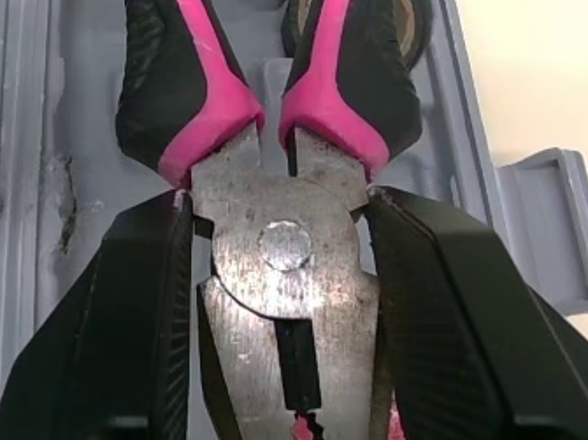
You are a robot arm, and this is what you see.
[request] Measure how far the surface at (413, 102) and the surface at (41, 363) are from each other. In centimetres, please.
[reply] 6.8
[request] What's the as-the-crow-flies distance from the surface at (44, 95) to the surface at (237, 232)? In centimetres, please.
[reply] 9.9
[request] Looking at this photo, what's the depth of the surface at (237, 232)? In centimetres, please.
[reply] 9.7
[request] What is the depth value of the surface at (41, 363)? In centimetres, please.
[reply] 6.5
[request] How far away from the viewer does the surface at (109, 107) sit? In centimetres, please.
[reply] 18.8
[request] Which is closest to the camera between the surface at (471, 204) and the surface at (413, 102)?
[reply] surface at (413, 102)
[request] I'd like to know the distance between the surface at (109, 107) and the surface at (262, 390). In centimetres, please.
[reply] 12.0
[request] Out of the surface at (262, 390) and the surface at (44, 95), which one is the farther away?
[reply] surface at (44, 95)
